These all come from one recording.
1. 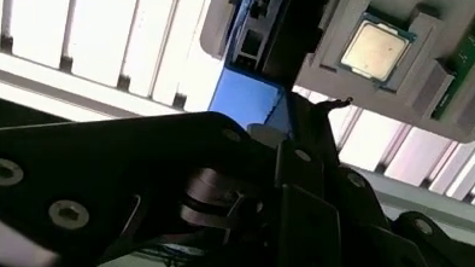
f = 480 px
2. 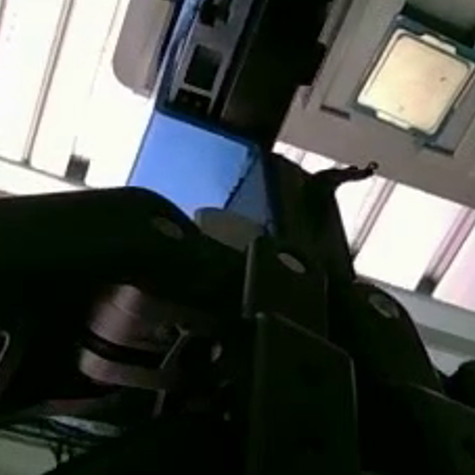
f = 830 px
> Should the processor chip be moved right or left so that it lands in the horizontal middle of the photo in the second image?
Left.
